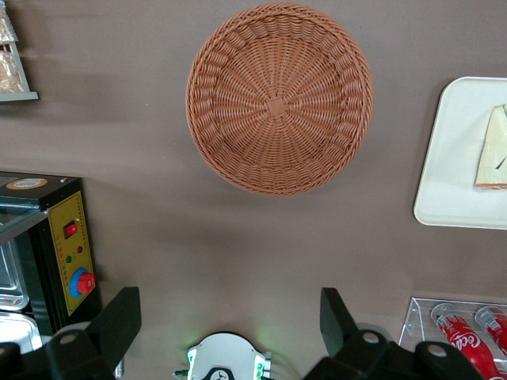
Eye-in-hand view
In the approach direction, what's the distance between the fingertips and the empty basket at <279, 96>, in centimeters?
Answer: In the gripper's forward direction, the gap from the tips to the empty basket at <279, 96> measures 38.3 centimeters.
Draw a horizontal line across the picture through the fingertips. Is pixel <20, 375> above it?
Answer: No.
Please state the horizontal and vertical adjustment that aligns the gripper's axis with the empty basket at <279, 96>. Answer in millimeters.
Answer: The sideways and vertical offset from the gripper's axis to the empty basket at <279, 96> is 54 millimeters right and 155 millimeters up.
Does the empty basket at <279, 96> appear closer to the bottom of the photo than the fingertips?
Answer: No.
